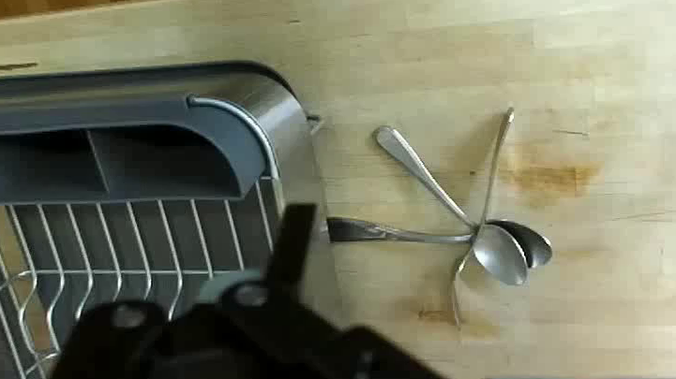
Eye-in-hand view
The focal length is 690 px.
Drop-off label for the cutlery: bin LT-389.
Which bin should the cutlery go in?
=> Bin LT-389
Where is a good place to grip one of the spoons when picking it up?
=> By its handle.
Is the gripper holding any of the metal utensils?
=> No, the metal utensils are lying on the wooden surface away from the gripper.
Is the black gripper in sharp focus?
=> No, it looks blurry.
From the camera, how far is the fork at [458, 285]?
=> roughly 58.2 centimetres
